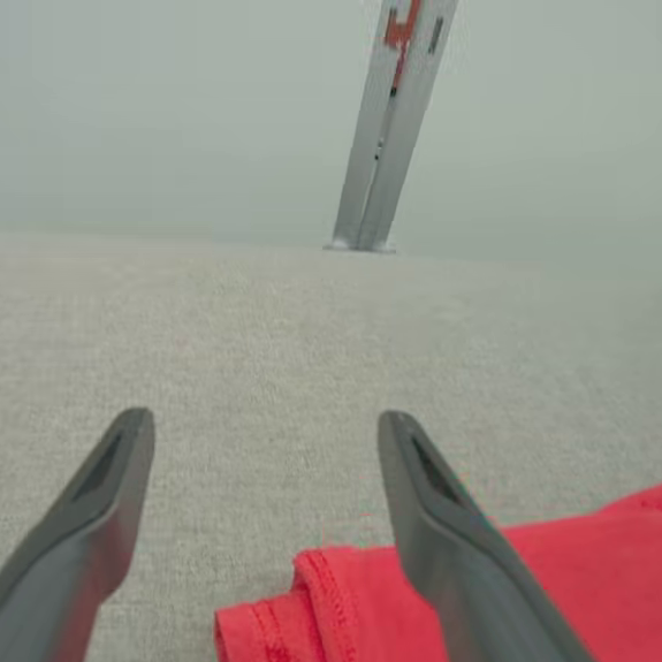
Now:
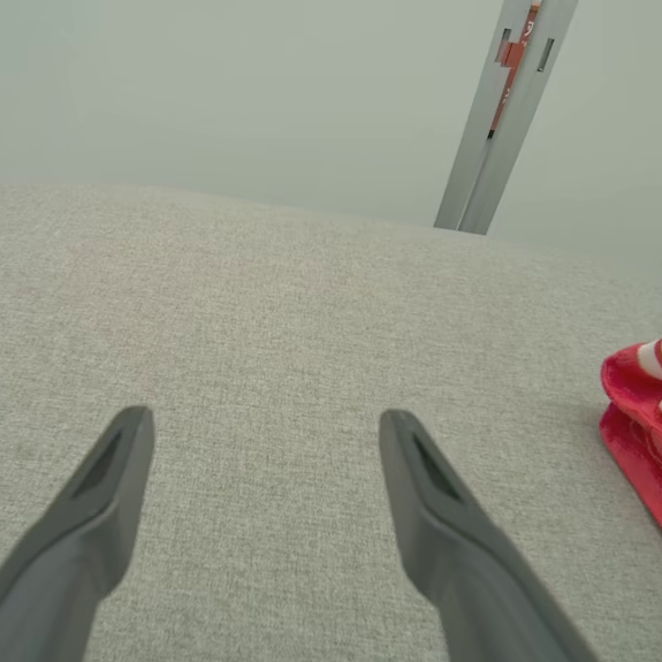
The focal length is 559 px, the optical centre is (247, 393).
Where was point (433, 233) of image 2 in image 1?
[335, 273]
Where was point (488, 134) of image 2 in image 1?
[381, 130]
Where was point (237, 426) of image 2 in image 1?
[116, 647]
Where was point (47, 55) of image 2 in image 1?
out of view
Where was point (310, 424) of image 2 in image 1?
[210, 623]
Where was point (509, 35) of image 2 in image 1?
[396, 15]
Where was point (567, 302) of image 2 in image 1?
[487, 360]
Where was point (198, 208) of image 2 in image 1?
[58, 274]
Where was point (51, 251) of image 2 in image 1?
out of view
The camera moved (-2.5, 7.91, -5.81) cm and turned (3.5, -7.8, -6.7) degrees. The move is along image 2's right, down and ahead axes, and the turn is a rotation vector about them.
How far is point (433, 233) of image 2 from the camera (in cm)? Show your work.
In image 1: (335, 273)
Lens distortion: small
Corrected for the turn = (335, 273) rotated by (-3.5, 7.8, 6.7) degrees = (426, 321)
Disparity in y = 321 - 233 = 88 px
Pixels from centre = 321 - 393 = -72 px
Depth = (focal length × move down - pixels from centre × move ahead) / disparity = (559 × 7.91 - (-72) × (-5.81)) / 88 = (4421.69 - 418.32) / 88 = 4003.37 / 88 = 45.5 cm
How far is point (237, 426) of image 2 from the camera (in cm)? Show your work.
In image 1: (116, 647)
Lens distortion: small
Corrected for the turn = (116, 647) rotated by (-3.5, 7.8, 6.7) degrees = (161, 669)
Disparity in y = 669 - 426 = 243 px
Pixels from centre = 669 - 393 = 276 px
Depth = (focal length × move down - pixels from centre × move ahead) / disparity = (559 × 7.91 - 276 × (-5.81)) / 243 = (4421.69 - (-1603.56)) / 243 = 6025.25 / 243 = 24.8 cm
